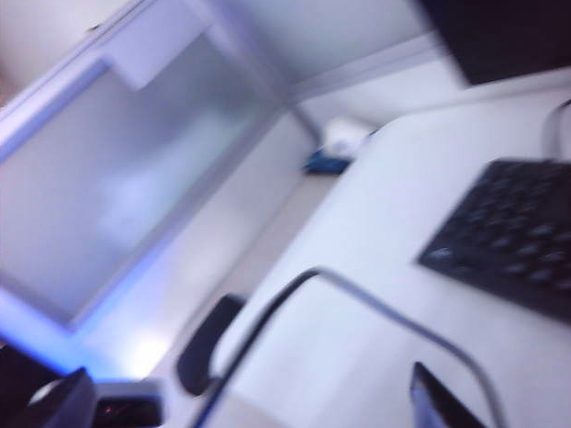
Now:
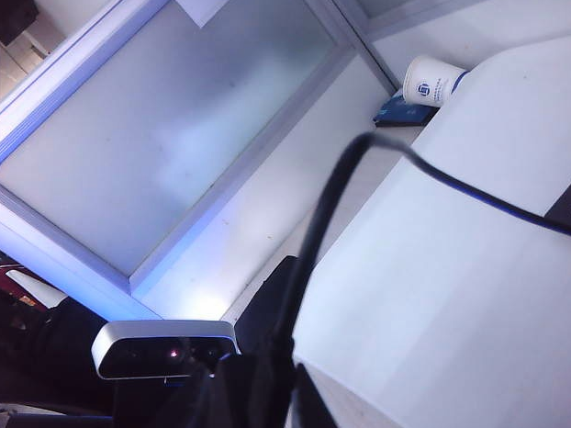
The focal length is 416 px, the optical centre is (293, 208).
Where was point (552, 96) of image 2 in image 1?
[428, 158]
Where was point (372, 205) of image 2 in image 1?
[294, 247]
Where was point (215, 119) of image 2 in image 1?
[155, 171]
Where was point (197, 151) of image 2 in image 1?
[138, 199]
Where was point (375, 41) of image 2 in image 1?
[299, 103]
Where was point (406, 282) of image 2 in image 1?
[315, 313]
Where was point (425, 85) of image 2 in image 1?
[341, 143]
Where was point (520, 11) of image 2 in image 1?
[408, 86]
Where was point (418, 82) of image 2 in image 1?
[335, 140]
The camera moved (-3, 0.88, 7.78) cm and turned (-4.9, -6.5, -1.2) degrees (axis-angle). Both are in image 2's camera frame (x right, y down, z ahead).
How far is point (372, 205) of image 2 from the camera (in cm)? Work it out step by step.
Same point in image 1: (294, 247)
Lens distortion: small
With the camera's turn undone = (294, 247) rotated by (4.9, 6.5, 1.2) degrees = (341, 212)
Shift in x = 341 - 372 = -31 px
Pixels from centre = 341 - 293 = 48 px
Depth = (focal length * move right - pixels from centre * move ahead) / shift = (416 * (-3) - 48 * 7.78) / (-31) = (-1248 - 373.44) / (-31) = -1621.44 / (-31) = 52.3 cm
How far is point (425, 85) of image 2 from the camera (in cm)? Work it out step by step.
Same point in image 1: (341, 143)
Lens distortion: small
With the camera's turn undone = (341, 143) rotated by (4.9, 6.5, 1.2) degrees = (393, 106)
Shift in x = 393 - 425 = -32 px
Pixels from centre = 393 - 293 = 100 px
Depth = (focal length * move right - pixels from centre * move ahead) / shift = (416 * (-3) - 100 * 7.78) / (-32) = (-1248 - 778) / (-32) = -2026 / (-32) = 63.3 cm
